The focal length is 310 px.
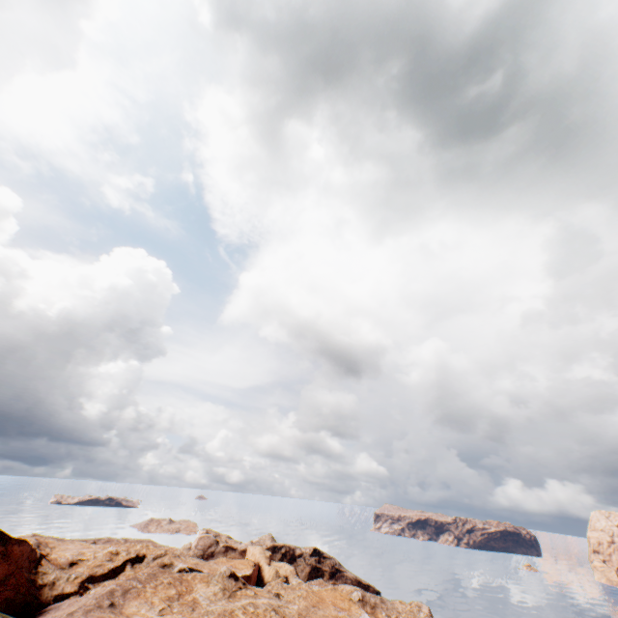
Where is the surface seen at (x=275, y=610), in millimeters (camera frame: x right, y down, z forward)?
(-4100, 37140, 38031)

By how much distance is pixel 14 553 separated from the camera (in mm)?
41000

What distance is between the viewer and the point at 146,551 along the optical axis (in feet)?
208

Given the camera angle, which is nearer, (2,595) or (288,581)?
(2,595)

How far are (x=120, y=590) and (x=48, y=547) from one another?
103 ft

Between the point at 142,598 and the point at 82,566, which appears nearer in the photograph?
the point at 142,598

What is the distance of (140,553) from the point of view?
6169 cm

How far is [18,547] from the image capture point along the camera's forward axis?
41.8 m

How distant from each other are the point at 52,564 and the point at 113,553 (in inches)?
413

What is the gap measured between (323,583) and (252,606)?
34.5 meters

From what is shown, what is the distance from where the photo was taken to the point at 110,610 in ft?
119

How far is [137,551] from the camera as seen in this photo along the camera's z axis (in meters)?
61.6

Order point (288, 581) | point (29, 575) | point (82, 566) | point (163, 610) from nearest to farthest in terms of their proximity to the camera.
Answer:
point (163, 610) < point (29, 575) < point (82, 566) < point (288, 581)

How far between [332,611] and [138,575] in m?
29.1

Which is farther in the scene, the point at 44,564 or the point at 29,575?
the point at 44,564

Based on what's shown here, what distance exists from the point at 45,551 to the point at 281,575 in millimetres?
46550

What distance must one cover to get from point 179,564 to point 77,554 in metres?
19.7

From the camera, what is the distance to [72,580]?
1895 inches

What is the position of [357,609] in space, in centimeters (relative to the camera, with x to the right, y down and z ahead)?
(705, 4347, 4466)

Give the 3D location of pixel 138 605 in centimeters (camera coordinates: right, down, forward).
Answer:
(-2172, 3784, 3938)

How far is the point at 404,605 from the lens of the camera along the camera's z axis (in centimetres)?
6025

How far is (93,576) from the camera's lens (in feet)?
165

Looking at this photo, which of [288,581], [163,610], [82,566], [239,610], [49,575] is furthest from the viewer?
[288,581]
